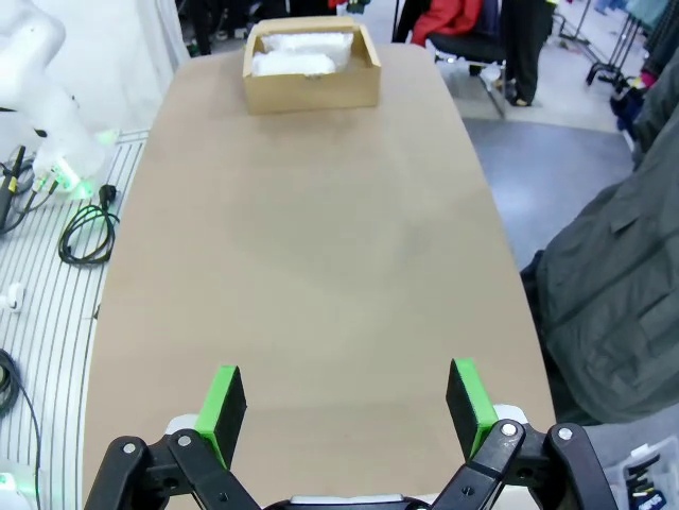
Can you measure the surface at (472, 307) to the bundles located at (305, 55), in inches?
It comes to 20.3 inches.
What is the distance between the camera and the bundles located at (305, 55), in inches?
I'd say 24.8 inches.
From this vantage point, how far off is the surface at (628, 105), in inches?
82.3 inches.
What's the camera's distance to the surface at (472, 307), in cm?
I'd estimate 48.3 centimetres.
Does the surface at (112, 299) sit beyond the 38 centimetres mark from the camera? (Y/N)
Y
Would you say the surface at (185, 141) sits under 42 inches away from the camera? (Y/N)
Y
